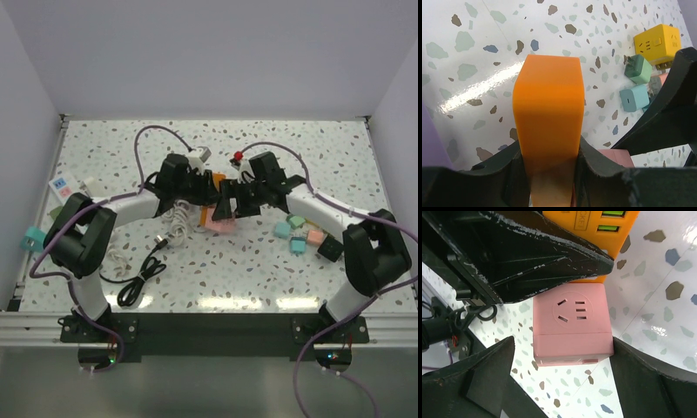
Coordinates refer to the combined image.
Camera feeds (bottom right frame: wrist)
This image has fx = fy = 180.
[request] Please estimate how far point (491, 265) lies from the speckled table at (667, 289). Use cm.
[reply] 17 cm
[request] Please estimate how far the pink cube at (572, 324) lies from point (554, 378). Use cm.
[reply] 20 cm
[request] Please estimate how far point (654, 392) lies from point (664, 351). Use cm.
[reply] 14 cm
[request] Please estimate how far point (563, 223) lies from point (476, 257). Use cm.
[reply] 5 cm
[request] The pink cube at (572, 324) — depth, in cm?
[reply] 13 cm
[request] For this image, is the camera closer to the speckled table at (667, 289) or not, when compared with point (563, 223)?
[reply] No
